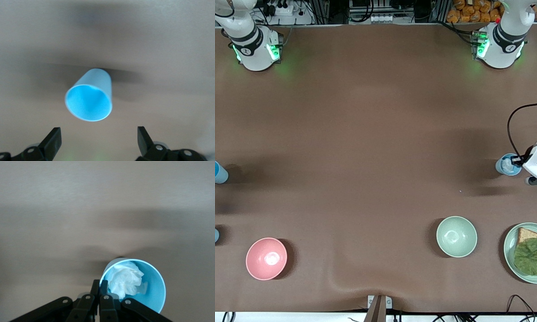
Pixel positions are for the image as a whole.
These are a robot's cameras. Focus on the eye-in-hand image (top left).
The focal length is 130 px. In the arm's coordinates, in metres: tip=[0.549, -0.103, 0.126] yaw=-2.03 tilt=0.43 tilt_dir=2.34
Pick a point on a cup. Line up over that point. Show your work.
Cup: at (90, 97)
Going straight down, the gripper lands at: (111, 81)
Offset right in the picture ≈ -0.042 m
Offset up in the picture ≈ -0.032 m
Picture right, in the arm's axes = (cos(yaw), sin(yaw)) = (cos(-2.03), sin(-2.03)) = (-0.443, -0.896)
Picture up, in the arm's axes = (-sin(yaw), cos(yaw)) = (0.896, -0.443)
Move = offset right · picture right + offset up · picture up = -0.042 · (-0.443, -0.896) + (-0.032) · (0.896, -0.443) = (-0.010, 0.052) m
Target = tip + move = (0.549, -0.103) + (-0.010, 0.052) = (0.539, -0.051) m
Distance to move = √((-0.010)² + 0.052²) = 0.053 m
Lined up before moving (within 0.02 m)? 0.053 ≥ 0.02, so no
